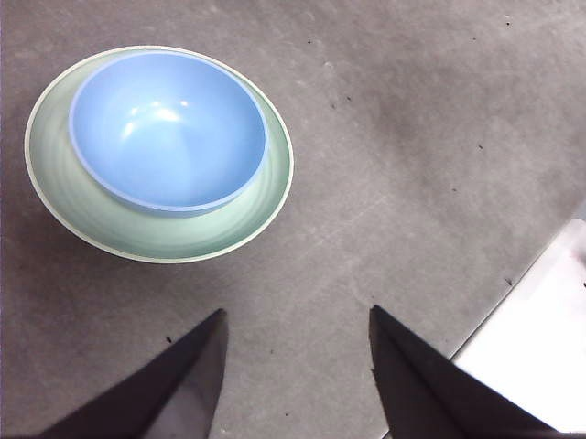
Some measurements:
Prompt: Estimate the distance from the camera to the bowl seen at 168,129. Report lengths in m.
Response: 0.35 metres

Prompt: Estimate the distance from the camera to the plate seen at 146,232. Report lengths in m.
Response: 0.31 metres

Prompt: Estimate the distance from the camera to pixel 164,353. Report lengths in m.
Response: 0.10 metres

Prompt: Estimate the distance from the camera to pixel 32,295. Report lengths in m.
Response: 0.28 metres

Prompt: Estimate the distance from the camera to pixel 526,148. Report lengths in m.
Response: 0.50 metres

Prompt: Estimate the distance from the camera to pixel 463,236. Report lengths in m.
Response: 0.42 metres

Prompt: How far does pixel 192,132 lie from the point of view of this shot? Report lengths in m.
Response: 0.36 metres

Prompt: Estimate the camera's range to pixel 410,372. Report lengths in m.
Response: 0.09 metres

